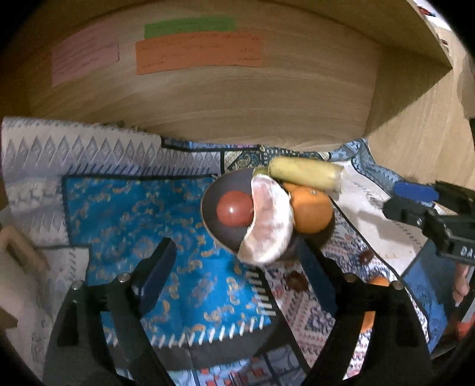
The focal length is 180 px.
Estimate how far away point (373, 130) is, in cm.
35.9
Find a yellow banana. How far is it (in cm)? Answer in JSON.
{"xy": [306, 172], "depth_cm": 21.5}
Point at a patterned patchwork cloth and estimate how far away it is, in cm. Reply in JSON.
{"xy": [125, 208], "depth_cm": 21.7}
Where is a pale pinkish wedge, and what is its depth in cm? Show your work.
Location: (267, 220)
Endpoints: (253, 217), (294, 225)
Apparent size = sqrt((294 - 253)^2 + (225 - 217)^2) = 42 px
True size: about 4.7 cm
Distance from the camera = focal length * true size / apparent size = 180 * 4.7 / 42 = 20.1 cm
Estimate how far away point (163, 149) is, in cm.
24.5
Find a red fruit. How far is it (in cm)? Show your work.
Location: (234, 208)
Endpoints: (234, 190), (234, 228)
Apparent size = 228 - 190 = 38 px
True size: about 4.6 cm
Distance from the camera = focal length * true size / apparent size = 180 * 4.6 / 38 = 21.8 cm
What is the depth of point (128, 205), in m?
0.218
